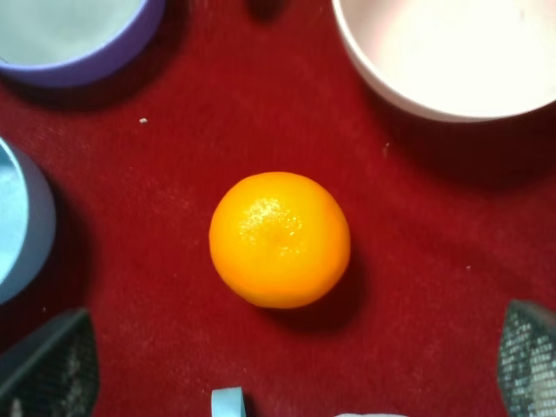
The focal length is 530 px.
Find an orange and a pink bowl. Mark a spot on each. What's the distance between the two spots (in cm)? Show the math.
Orange: at (280, 239), depth: about 26.0 cm
Pink bowl: at (443, 61), depth: about 34.3 cm
Difference in the image plane: about 15.2 cm
Depth difference = 34.3 - 26.0 = 8.3 cm
Total distance = sqrt(difference in the image plane^2 + depth difference^2) = sqrt(15.2^2 + 8.3^2) = 17.3 cm
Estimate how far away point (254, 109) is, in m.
0.34
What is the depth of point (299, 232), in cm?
26.1
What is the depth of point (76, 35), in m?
0.35
